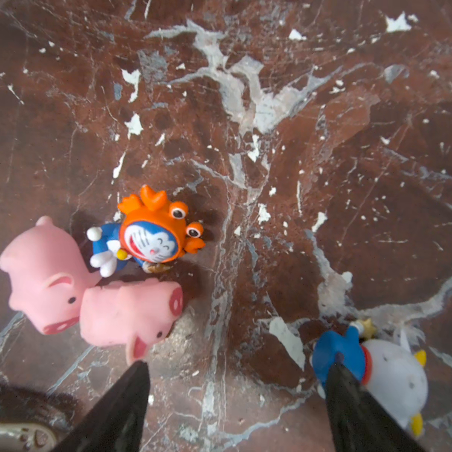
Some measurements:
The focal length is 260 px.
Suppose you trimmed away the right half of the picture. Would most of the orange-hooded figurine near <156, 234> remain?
yes
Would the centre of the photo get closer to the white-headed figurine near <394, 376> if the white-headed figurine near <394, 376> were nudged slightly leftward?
yes
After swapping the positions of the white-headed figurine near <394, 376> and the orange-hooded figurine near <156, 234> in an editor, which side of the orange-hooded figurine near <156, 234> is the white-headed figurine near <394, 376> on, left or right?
left
